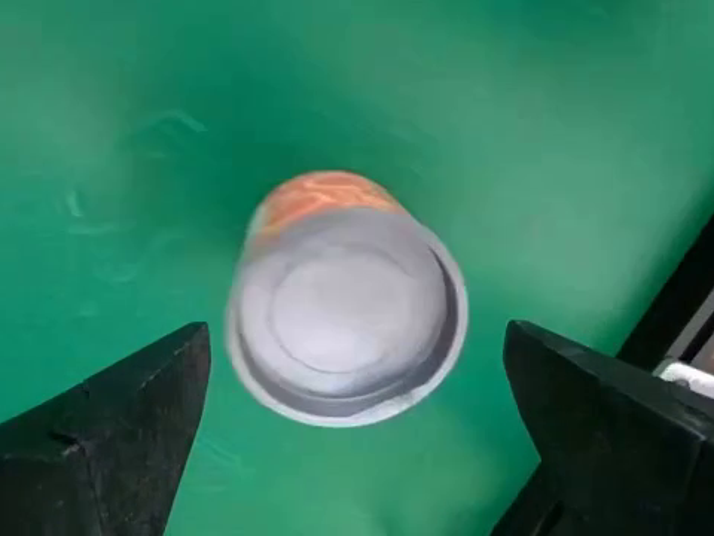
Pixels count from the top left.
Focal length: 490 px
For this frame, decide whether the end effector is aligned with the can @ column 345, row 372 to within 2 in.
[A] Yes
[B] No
[A]
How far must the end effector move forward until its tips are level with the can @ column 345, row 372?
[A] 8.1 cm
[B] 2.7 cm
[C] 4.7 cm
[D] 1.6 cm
[D]
